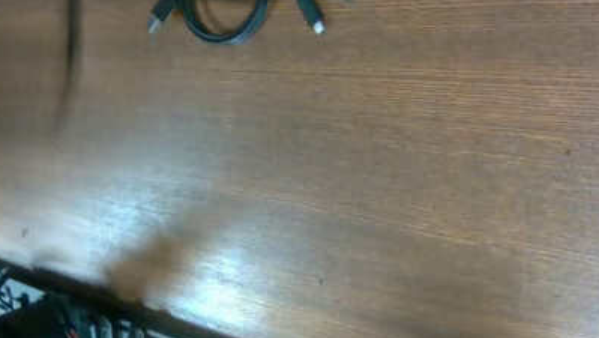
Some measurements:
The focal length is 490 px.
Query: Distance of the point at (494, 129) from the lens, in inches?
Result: ~12.5 inches
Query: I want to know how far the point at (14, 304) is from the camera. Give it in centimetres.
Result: ~57.9 centimetres
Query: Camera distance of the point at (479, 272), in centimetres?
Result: ~33.5 centimetres
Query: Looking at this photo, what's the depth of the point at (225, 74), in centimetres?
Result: ~41.1 centimetres
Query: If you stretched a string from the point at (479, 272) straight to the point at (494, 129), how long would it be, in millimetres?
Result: ~97 millimetres
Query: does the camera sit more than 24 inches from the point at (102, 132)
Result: No
